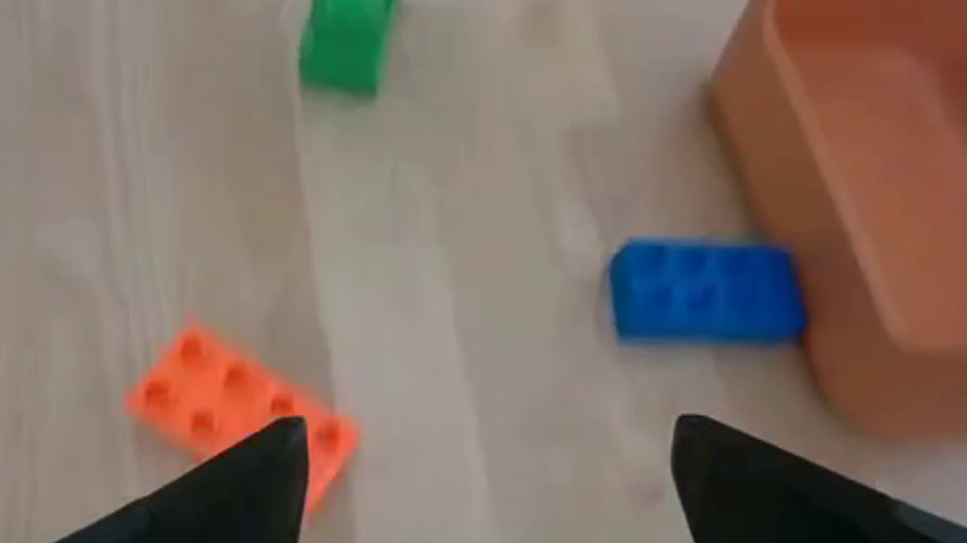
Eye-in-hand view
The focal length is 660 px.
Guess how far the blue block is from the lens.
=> 0.227 m
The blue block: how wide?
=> 0.035 m
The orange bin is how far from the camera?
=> 0.283 m
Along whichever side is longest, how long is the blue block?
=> 0.067 m
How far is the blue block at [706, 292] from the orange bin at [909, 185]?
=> 0.135 m
